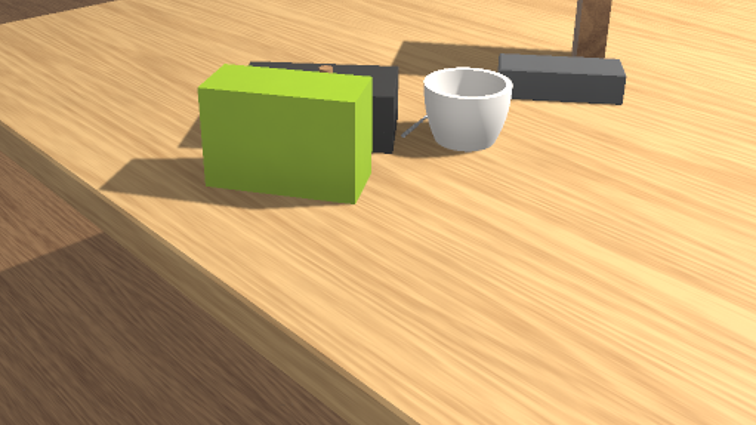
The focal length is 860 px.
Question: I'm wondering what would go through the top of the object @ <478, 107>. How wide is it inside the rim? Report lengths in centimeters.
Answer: 5.4 cm.

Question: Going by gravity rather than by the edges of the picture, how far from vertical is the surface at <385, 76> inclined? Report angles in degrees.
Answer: 90°.

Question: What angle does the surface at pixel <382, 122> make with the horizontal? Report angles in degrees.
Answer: 90°.

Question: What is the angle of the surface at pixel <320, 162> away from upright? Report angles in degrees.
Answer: 0°.

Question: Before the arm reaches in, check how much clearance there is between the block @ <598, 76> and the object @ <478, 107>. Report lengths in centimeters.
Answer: 5.5 cm.

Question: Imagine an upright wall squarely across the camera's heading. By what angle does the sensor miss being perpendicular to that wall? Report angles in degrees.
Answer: 60°.

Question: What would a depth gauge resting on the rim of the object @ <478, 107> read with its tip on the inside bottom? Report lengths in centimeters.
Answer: 4.2 cm.

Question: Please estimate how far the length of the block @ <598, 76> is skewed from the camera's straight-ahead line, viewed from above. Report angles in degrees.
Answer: 83°.

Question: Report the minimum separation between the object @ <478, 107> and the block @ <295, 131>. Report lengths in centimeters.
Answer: 5.8 cm.

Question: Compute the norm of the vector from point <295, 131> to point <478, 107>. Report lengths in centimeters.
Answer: 13.6 cm.

